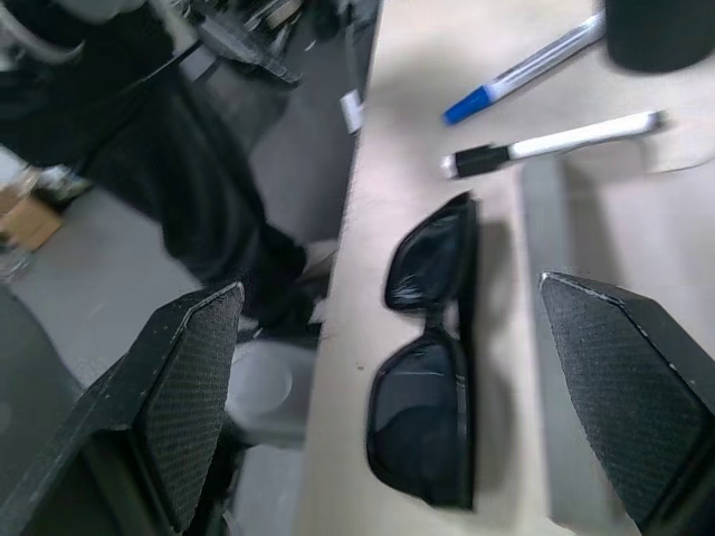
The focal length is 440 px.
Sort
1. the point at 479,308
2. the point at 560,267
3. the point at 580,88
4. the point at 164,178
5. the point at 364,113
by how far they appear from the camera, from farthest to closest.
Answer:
the point at 164,178, the point at 364,113, the point at 580,88, the point at 479,308, the point at 560,267

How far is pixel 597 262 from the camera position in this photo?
195 millimetres

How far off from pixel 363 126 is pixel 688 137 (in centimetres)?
20.8

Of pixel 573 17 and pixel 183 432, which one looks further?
pixel 573 17

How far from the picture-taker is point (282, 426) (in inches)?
15.61

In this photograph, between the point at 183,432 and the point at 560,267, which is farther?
the point at 560,267

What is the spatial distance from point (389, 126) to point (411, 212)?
0.311 ft

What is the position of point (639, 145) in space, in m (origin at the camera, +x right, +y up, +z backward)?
(0.145, 0.061, -0.222)

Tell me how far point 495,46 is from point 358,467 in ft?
0.995

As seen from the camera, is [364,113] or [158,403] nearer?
[158,403]

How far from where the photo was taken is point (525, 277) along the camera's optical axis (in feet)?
0.686

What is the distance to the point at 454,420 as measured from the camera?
169mm

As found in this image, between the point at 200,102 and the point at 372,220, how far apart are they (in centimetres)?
75.8

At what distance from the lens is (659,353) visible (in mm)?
65

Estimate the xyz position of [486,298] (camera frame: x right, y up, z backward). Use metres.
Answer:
(0.064, -0.016, -0.211)

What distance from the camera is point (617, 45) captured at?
0.802ft

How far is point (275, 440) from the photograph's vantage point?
394 millimetres

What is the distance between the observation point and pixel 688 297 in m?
0.171

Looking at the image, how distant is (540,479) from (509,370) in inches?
1.72

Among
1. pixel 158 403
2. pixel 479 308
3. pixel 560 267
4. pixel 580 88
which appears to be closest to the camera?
pixel 158 403

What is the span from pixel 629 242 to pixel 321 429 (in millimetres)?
165

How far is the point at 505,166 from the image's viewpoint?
251mm

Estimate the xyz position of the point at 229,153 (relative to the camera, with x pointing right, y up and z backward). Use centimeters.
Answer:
(-26.6, 24.3, -95.3)
